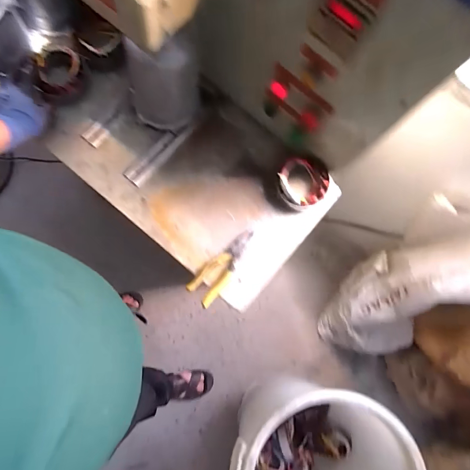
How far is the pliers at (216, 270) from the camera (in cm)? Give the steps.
Edge pixels: (245, 231), (193, 291)
True span across the line of sight ≈ 16.5 cm
Apparent span = √((245 − 193)² + (291 − 231)²) = 79 px
Focal length ≈ 330 px
Depth = focal length × true span ÷ apparent span = 330 × 16.5 ÷ 79 = 68.9 cm
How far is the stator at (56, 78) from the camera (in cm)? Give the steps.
Edge pixels: (59, 44), (59, 105)
True span across the line of sight ≈ 13.2 cm
Apparent span = 105 − 44 = 61 px
Depth = focal length × true span ÷ apparent span = 330 × 13.2 ÷ 61 = 71.4 cm
